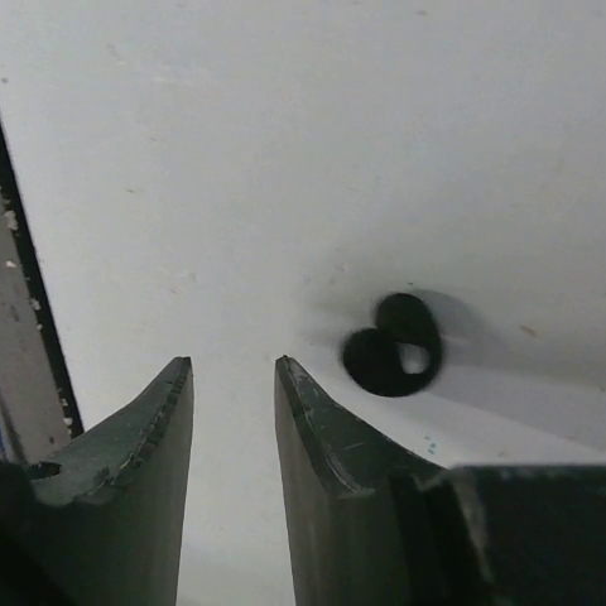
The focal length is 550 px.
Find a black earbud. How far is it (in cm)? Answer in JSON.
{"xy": [407, 327], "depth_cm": 13.1}
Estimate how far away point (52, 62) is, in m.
0.15
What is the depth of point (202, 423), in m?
0.20
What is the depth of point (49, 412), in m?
0.26
